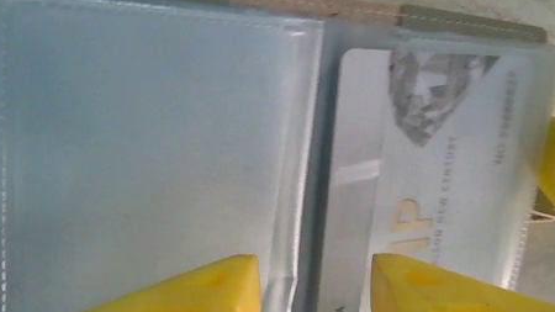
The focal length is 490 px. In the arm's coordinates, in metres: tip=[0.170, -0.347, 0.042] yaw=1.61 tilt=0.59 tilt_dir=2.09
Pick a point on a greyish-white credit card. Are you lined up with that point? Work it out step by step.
Greyish-white credit card: at (429, 151)
Where the gripper would land: (277, 244)
Error right in the image ≈ 0.040 m
Error up in the image ≈ 0.016 m
Image right, in the arm's axes = (cos(yaw), sin(yaw)) = (cos(1.61), sin(1.61)) = (-0.039, 0.999)
Image up, in the arm's axes = (-sin(yaw), cos(yaw)) = (-0.999, -0.039)
Move = error right × image right + error up × image up = 0.040 × (-0.039, 0.999) + 0.016 × (-0.999, -0.039) = (-0.018, 0.039) m
New position = tip + move = (0.170, -0.347) + (-0.018, 0.039) = (0.152, -0.308) m
Distance to move = √((-0.018)² + 0.039²) = 0.043 m
Lined up (within 0.02 m)? 0.043 ≥ 0.02, so no
